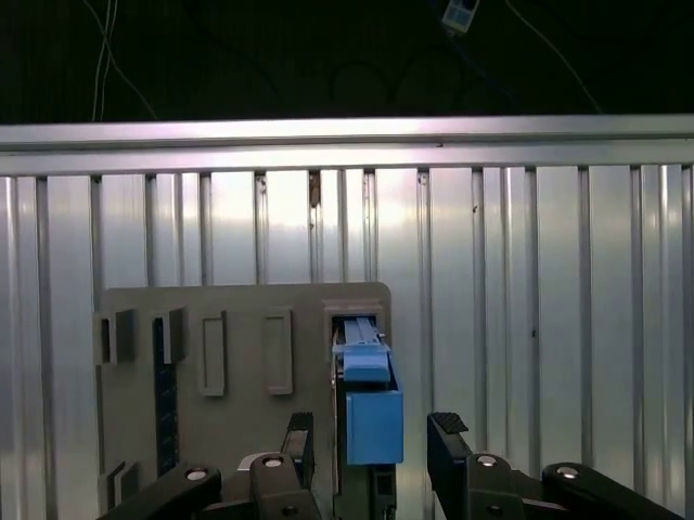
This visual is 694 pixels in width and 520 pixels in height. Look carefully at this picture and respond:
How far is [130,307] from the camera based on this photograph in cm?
30.5

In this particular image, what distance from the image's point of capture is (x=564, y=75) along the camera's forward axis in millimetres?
1128

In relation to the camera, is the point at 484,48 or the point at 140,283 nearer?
the point at 140,283

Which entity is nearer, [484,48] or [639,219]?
[639,219]

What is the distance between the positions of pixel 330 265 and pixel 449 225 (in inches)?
3.65

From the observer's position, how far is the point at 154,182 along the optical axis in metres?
0.317

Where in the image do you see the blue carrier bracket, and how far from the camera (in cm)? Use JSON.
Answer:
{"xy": [367, 368], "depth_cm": 15.0}

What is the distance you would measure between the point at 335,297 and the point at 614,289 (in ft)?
0.687

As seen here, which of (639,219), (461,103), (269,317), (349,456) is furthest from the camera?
(461,103)

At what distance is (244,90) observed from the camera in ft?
3.670

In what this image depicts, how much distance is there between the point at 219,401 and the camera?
30.6 cm

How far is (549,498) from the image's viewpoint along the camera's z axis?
107 millimetres

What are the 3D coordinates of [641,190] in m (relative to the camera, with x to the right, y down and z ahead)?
(0.223, -0.056, 0.320)

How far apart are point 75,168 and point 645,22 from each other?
4.674ft

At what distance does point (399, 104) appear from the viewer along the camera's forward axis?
111.8 cm

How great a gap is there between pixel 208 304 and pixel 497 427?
0.756ft

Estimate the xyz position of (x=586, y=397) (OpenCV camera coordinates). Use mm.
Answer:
(182, 100, 322)

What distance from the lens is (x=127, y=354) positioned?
0.296 m
